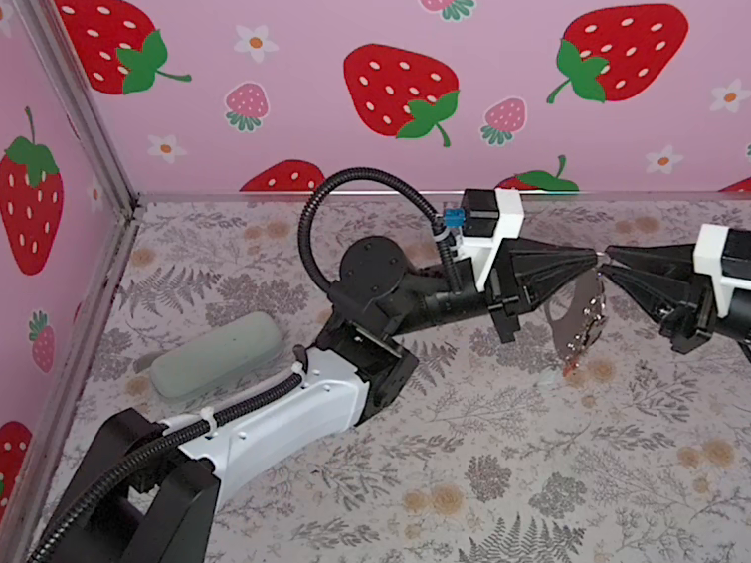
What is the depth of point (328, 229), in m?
1.204
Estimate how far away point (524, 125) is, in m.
1.176
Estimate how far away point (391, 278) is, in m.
0.589
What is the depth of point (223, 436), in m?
0.506
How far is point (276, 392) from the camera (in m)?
0.561
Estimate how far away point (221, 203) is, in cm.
123.6
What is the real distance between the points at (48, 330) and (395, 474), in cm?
54.5
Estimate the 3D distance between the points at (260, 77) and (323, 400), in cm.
67.0
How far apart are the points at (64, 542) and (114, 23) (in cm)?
78.8
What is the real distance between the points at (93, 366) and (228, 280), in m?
0.228
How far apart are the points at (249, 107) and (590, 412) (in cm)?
69.5
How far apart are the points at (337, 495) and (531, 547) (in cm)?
24.8
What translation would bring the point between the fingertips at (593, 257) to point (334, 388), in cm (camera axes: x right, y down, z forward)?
-22.6, 10.9, -6.1
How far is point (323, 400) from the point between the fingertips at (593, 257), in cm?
27.0
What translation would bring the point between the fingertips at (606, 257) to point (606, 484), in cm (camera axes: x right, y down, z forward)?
6.2, 28.5, 25.8
